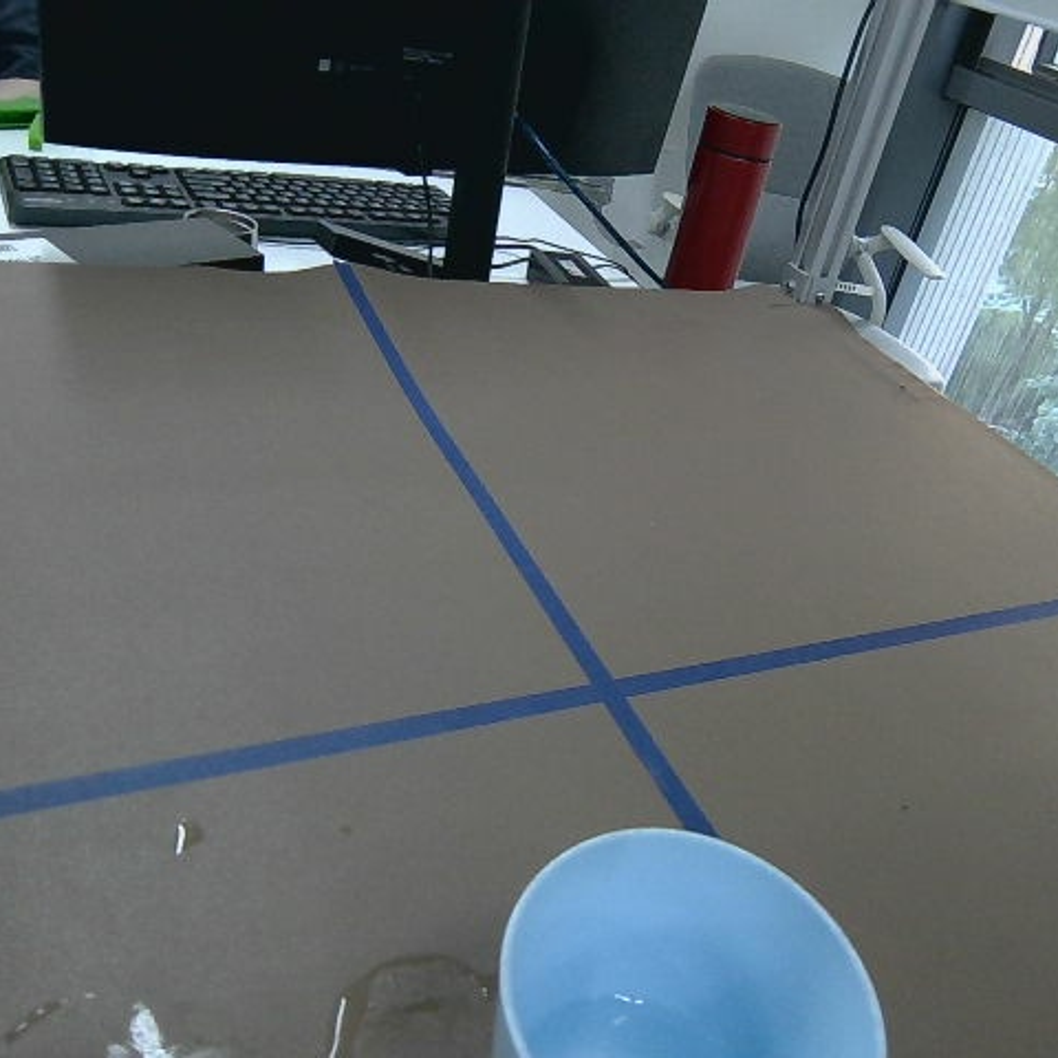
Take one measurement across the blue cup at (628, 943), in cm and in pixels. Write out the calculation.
Physical size ≈ 7.3 cm
Edges: (503, 943), (849, 943)
Size in the image = 849 - 503 = 346 px
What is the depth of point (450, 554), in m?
0.443
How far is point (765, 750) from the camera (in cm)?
38.7
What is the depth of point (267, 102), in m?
0.711
